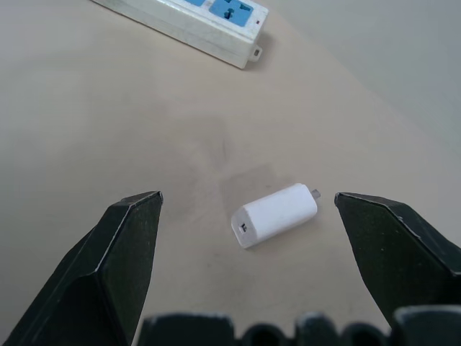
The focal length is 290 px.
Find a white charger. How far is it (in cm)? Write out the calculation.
Pixel: (282, 210)
Edge pixels: (269, 195), (285, 231)
Size in the image = √((285 − 269)² + (231 − 195)²) = 39 px
True size ≈ 2.5 cm
Depth = focal length × true size ÷ size in the image = 290 × 2.5 ÷ 39 = 18.6 cm
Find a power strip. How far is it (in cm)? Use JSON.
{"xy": [223, 28], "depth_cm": 23.2}
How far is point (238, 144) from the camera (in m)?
0.226
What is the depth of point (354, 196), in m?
0.092
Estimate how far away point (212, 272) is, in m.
0.173
